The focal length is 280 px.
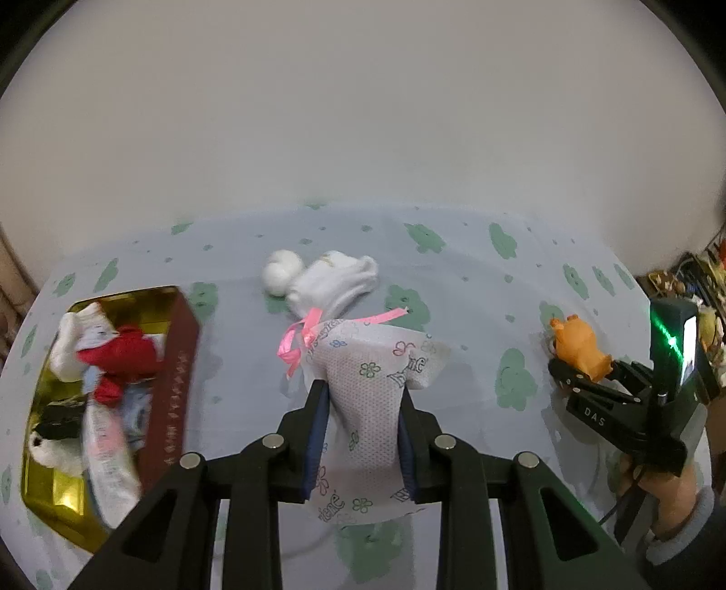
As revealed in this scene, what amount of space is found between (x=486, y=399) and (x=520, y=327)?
10.0 centimetres

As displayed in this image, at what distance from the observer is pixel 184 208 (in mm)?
325

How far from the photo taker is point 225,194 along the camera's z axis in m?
0.324

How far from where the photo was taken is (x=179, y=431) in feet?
0.553

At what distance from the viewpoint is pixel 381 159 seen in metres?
0.317

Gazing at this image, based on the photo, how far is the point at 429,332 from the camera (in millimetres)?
255

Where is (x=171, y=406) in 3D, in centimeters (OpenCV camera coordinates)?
(-13.9, 6.9, 16.6)

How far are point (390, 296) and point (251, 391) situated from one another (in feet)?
0.529

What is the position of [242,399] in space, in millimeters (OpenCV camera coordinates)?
(-94, 70, 206)

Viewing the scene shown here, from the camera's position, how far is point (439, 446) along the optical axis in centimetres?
7.5

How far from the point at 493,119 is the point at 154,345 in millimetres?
436

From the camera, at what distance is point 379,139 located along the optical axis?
0.968 ft

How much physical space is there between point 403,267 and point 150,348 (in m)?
0.259

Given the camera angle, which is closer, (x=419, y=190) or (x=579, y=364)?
(x=579, y=364)

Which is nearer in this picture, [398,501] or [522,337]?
[398,501]

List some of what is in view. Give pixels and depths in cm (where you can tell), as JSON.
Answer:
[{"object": "cloud-print tablecloth", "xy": [463, 272], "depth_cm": 30.8}, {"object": "toffee tin", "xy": [175, 377], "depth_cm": 18.1}, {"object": "printed fabric pouch", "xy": [370, 390]}]

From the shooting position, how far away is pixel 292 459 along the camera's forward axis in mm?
73

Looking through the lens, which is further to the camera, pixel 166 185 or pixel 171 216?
pixel 171 216
